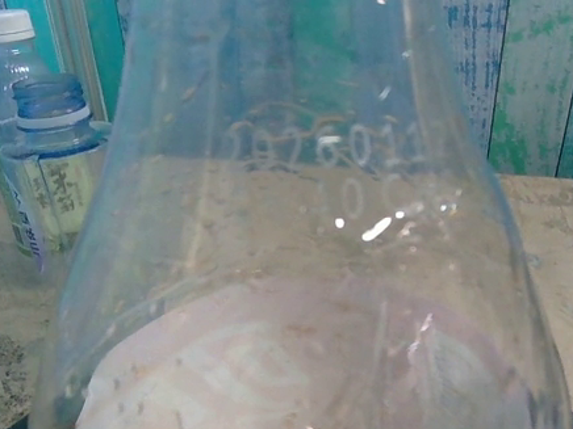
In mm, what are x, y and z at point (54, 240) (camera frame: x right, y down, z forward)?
(-108, 12, 240)

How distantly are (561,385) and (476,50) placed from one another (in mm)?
403

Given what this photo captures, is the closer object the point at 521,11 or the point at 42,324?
the point at 42,324

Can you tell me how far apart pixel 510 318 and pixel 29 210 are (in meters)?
0.298

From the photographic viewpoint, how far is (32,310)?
1.252 ft

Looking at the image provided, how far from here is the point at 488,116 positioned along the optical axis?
0.602 metres

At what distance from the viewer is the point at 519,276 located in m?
0.387

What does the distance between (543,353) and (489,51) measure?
1.244ft

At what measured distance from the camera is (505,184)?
0.544m

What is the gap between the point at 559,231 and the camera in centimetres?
45.2

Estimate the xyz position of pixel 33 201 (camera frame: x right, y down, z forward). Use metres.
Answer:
(-0.114, -0.006, 0.231)

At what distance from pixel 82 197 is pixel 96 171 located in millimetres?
14

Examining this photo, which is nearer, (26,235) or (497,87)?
(26,235)

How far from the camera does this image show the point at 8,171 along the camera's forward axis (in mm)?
230

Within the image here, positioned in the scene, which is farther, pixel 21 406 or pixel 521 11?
pixel 521 11

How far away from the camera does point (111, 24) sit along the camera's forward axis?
2.293 feet

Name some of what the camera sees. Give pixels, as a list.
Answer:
- clear bottle (317, 297)

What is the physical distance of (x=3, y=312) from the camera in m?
0.380
